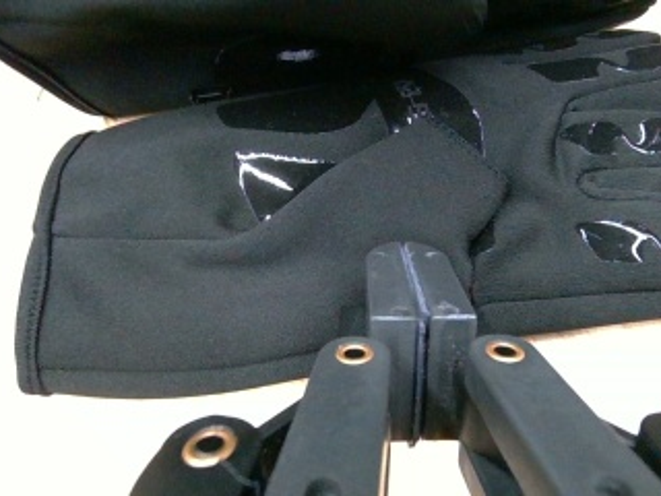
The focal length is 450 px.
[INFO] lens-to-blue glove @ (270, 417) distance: no blue glove in this image
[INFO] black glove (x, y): (267, 249)
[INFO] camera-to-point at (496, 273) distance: 11 centimeters
